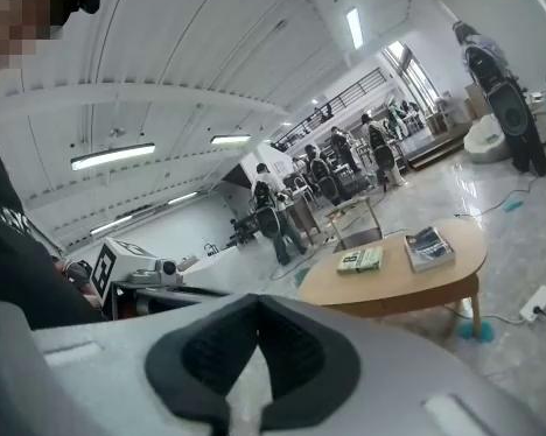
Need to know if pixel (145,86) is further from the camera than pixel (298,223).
No.
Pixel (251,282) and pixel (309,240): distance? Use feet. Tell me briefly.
approx 4.0 ft
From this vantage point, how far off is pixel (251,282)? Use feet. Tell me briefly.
About 9.5 ft from the camera.
